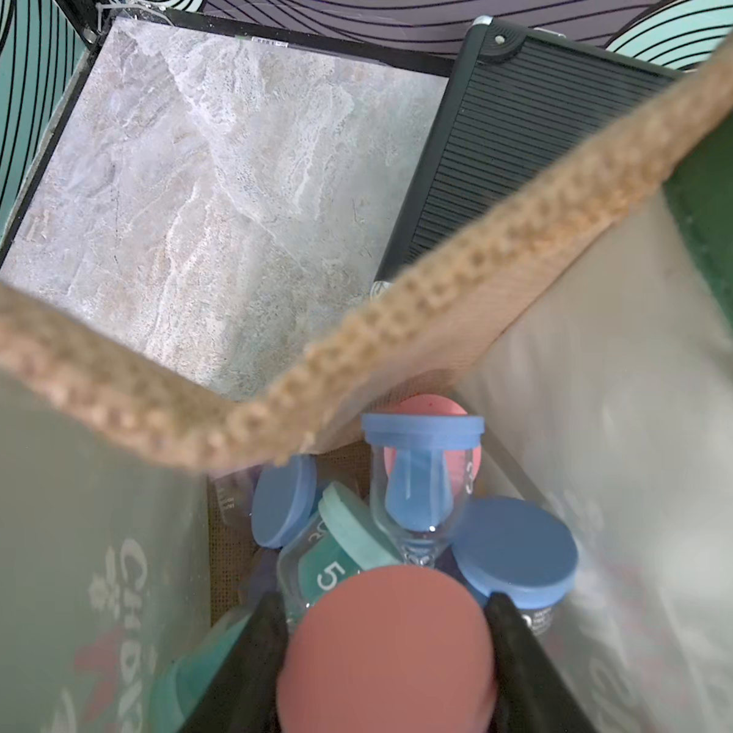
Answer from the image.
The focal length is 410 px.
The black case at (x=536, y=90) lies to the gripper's right.
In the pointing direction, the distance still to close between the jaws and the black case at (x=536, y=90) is 24cm.
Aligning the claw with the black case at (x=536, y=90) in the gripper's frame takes 10cm right and 12cm up.
